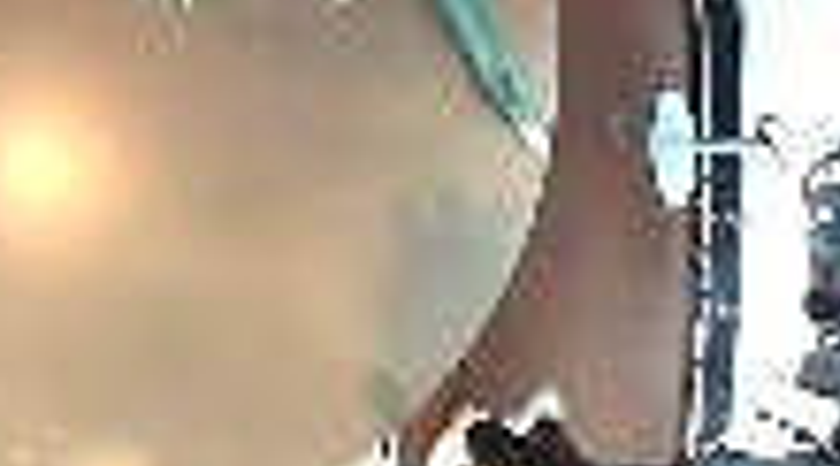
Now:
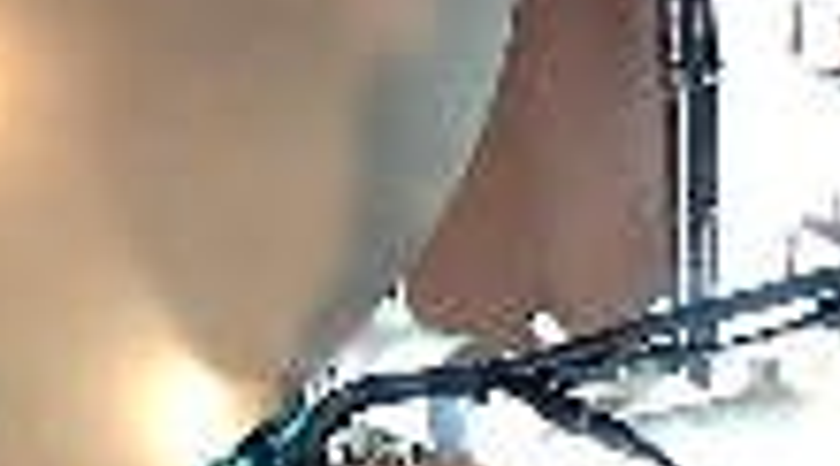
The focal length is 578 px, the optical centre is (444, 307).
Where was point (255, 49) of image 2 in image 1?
[307, 238]
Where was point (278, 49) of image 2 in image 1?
[324, 242]
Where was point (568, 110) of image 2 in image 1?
[589, 324]
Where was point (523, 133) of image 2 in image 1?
[541, 339]
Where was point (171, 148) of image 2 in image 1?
[229, 298]
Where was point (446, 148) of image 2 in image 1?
[442, 341]
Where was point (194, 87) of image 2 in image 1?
[256, 257]
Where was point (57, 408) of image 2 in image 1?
[92, 462]
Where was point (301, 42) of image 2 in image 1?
[342, 239]
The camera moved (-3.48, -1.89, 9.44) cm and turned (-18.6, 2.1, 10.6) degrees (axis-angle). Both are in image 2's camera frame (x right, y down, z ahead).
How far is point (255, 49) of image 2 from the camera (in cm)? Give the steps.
Match in image 1: (307, 238)
Lens distortion: too large to triangulate
Estimated depth ≈ 31.9 cm
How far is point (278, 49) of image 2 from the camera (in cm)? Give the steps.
Match in image 1: (324, 242)
Lens distortion: too large to triangulate
Estimated depth ≈ 33.1 cm
